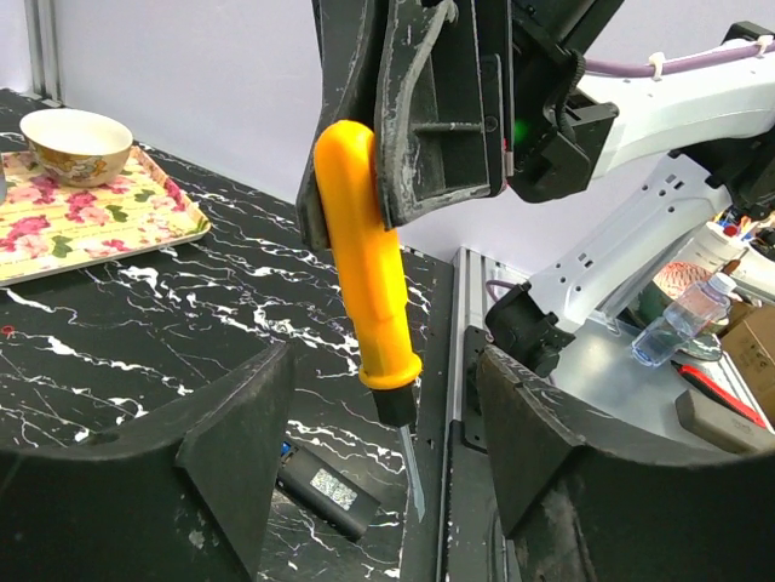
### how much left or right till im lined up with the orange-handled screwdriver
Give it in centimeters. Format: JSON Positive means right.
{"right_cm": -0.4}

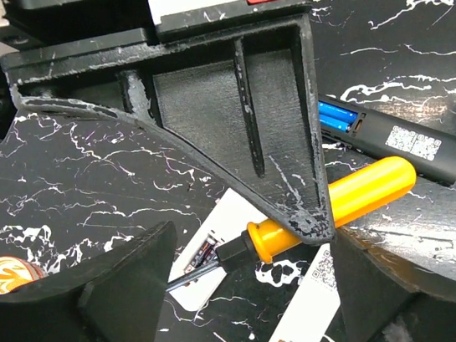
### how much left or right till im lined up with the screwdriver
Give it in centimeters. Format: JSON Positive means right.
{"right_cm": 5.2}

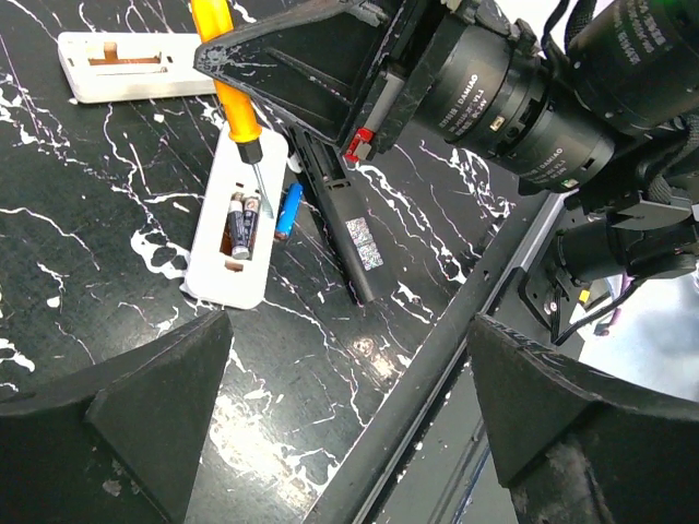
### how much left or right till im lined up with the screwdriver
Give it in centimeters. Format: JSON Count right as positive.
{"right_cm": -5.7}

